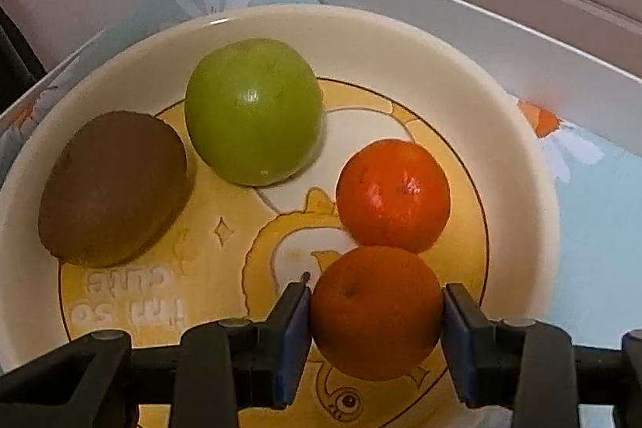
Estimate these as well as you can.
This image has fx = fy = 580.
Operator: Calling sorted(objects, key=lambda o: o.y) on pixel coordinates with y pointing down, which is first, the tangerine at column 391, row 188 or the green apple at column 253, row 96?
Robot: the green apple
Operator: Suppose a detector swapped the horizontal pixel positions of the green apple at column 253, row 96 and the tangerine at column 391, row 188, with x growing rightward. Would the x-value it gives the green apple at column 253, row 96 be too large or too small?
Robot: too large
